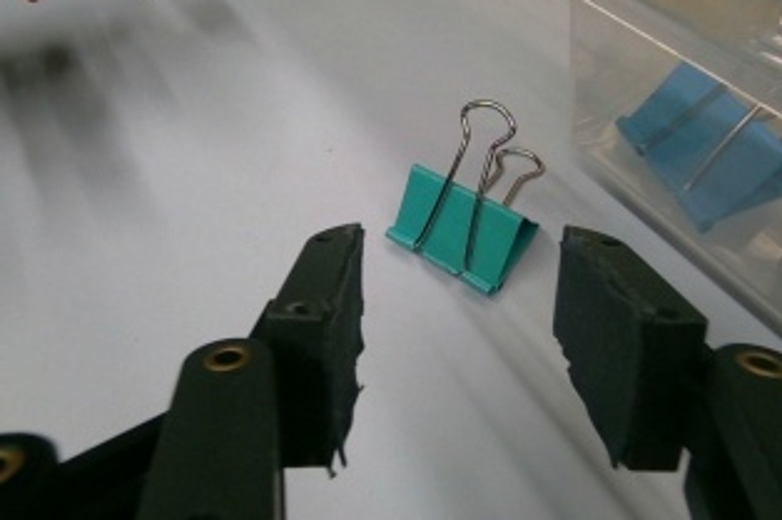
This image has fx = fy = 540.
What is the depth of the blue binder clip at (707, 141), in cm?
14.6
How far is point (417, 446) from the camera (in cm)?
14.9
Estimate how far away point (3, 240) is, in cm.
22.6
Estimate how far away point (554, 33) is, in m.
0.23
